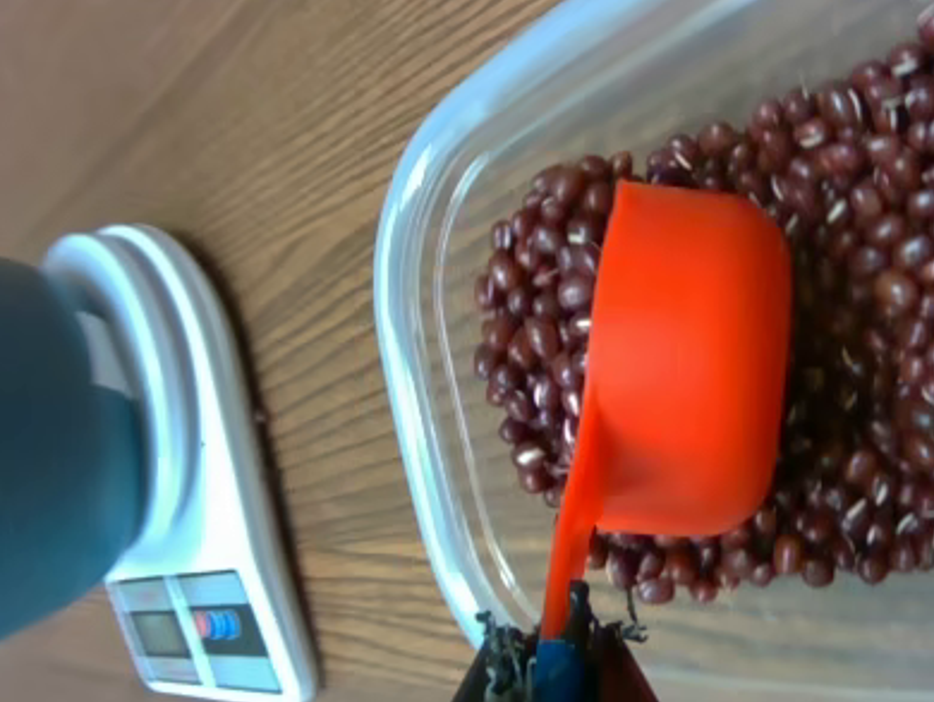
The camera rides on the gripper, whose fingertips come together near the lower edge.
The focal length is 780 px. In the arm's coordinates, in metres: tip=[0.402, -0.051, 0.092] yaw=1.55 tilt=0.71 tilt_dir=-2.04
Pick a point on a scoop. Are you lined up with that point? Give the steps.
Scoop: pixel (671, 470)
Spot straight below the gripper: (798, 530)
Gap right in the picture ≈ -0.005 m
Gap up in the picture ≈ 0.019 m
Picture right, in the arm's axes = (cos(yaw), sin(yaw)) = (cos(1.55), sin(1.55)) = (0.021, 1.000)
Picture up, in the arm's axes = (-sin(yaw), cos(yaw)) = (-1.000, 0.021)
Move = gap right × picture right + gap up × picture up = -0.005 × (0.021, 1.000) + 0.019 × (-1.000, 0.021) = (-0.019, -0.005) m
Goal = tip + move = (0.402, -0.051) + (-0.019, -0.005) = (0.383, -0.056) m
Length of the move = √((-0.019)² + (-0.005)²) = 0.01965 m
Lined up (within 0.02 m)? 0.01965 < 0.02, so yes
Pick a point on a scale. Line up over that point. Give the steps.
Scale: pixel (197, 581)
Spot straight below the gripper: (798, 530)
Gap right in the picture ≈ -0.274 m
Gap up in the picture ≈ -0.084 m
Picture right, in the arm's axes = (cos(yaw), sin(yaw)) = (cos(1.55), sin(1.55)) = (0.021, 1.000)
Picture up, in the arm's axes = (-sin(yaw), cos(yaw)) = (-1.000, 0.021)
Move = gap right × picture right + gap up × picture up = -0.274 × (0.021, 1.000) + (-0.084) × (-1.000, 0.021) = (0.078, -0.276) m
Goal = tip + move = (0.402, -0.051) + (0.078, -0.276) = (0.480, -0.327) m
Length of the move = √(0.078² + (-0.276)²) = 0.287 m
Lined up before the move (within 0.02 m)? 0.287 ≥ 0.02, so no
